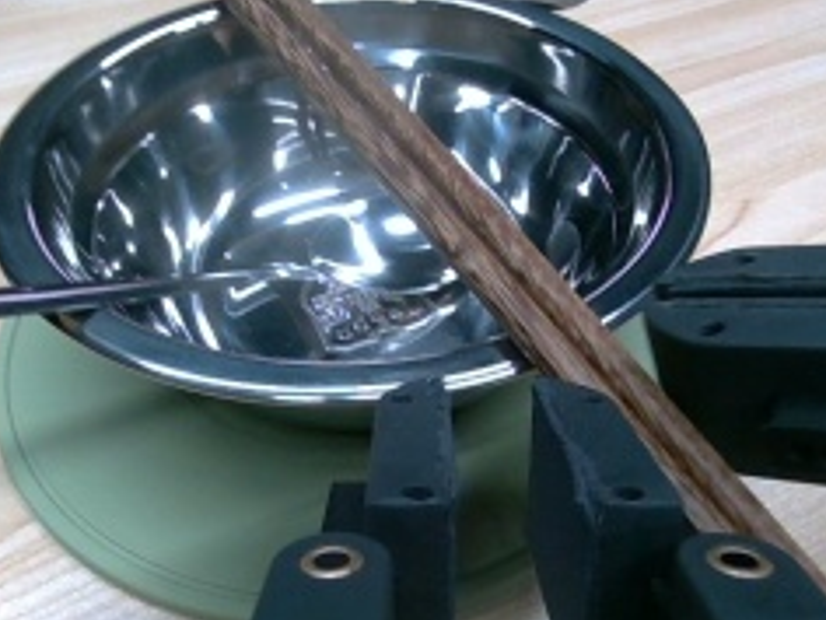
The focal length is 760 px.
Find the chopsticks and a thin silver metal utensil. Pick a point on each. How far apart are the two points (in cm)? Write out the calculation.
Chopsticks: pixel (495, 246), depth ≈ 11.2 cm
Thin silver metal utensil: pixel (19, 302), depth ≈ 10.8 cm
Gap across the image ≈ 6.9 cm
Depth gap = 11.2 - 10.8 = 0.4 cm
Total distance = √(gap across the image² + depth gap²) = √(6.9² + 0.4²) = 6.9 cm
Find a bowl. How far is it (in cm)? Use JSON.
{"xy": [110, 176], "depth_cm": 16.5}
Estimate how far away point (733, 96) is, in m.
0.258
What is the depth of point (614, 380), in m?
0.097
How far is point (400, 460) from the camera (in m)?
0.071
